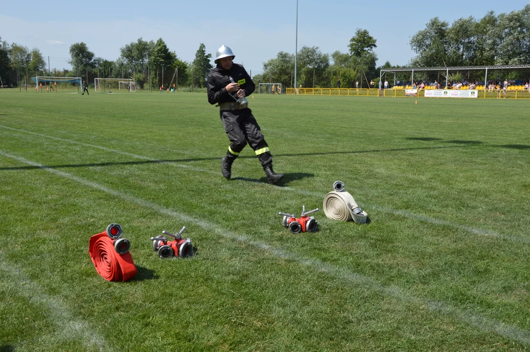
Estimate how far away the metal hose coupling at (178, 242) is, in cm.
370.1
